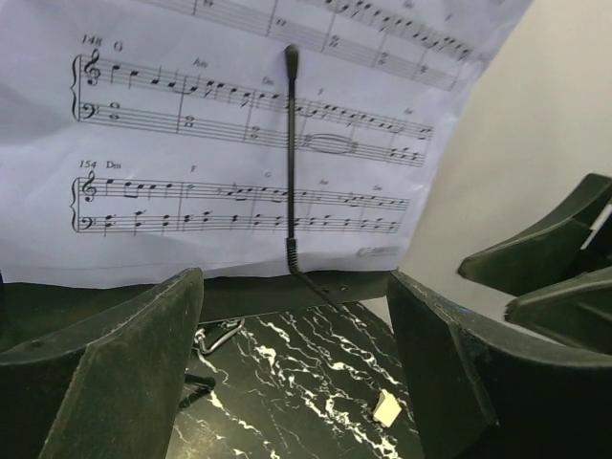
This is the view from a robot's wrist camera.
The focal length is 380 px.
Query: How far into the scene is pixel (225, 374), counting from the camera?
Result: ~61.4 centimetres.
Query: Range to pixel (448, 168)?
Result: ~64.8 centimetres.
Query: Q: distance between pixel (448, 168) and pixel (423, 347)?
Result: ~60.4 centimetres.
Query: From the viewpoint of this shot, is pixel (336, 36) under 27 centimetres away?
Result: Yes.
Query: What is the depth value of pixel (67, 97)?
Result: ~11.7 centimetres.
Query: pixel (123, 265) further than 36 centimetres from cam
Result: No.
